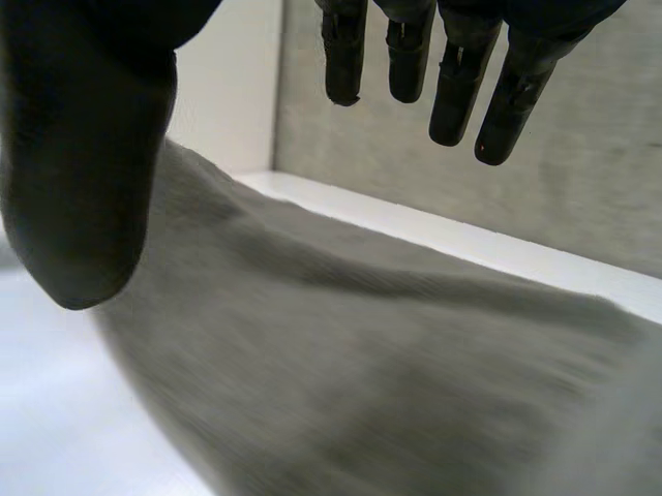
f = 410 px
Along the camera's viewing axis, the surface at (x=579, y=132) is 57.0 centimeters out.
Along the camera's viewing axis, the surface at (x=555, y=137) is 59.0 centimeters out.
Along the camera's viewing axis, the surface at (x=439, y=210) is 73.0 centimeters out.
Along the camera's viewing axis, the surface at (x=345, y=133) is 83.0 centimeters out.
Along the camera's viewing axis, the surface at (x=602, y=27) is 53.2 centimeters out.
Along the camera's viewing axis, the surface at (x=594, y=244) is 58.3 centimeters out.
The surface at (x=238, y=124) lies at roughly 86.5 centimeters from the camera.
